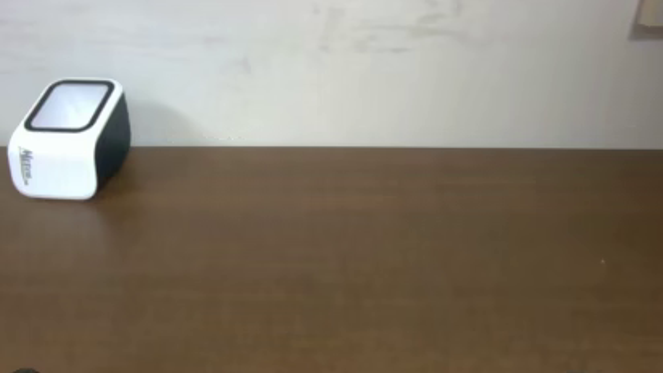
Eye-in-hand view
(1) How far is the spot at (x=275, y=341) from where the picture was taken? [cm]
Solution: Approximately 33.9 cm.
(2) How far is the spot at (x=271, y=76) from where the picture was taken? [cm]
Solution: Approximately 59.8 cm.
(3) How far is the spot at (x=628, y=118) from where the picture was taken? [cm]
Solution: Approximately 62.8 cm.
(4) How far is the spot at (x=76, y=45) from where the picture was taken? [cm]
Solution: Approximately 57.7 cm.
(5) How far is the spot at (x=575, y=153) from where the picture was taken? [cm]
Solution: Approximately 62.8 cm.
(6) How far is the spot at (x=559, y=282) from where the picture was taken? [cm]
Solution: Approximately 40.6 cm.
